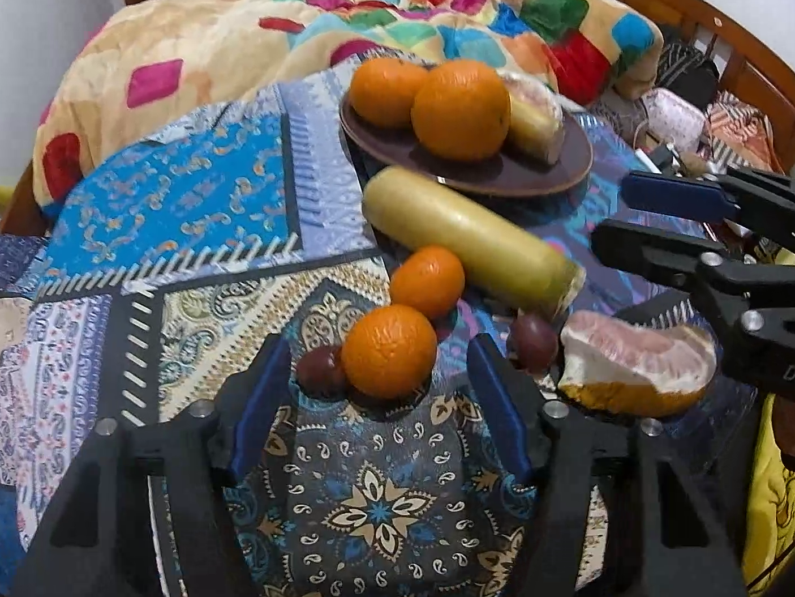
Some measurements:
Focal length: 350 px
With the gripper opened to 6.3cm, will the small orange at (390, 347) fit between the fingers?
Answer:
Yes.
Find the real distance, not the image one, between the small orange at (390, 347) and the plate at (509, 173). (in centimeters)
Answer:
15.7cm.
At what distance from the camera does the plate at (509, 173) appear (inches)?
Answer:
8.6in.
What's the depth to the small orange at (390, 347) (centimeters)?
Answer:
11.5cm.
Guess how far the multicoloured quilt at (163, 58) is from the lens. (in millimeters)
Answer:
398mm.
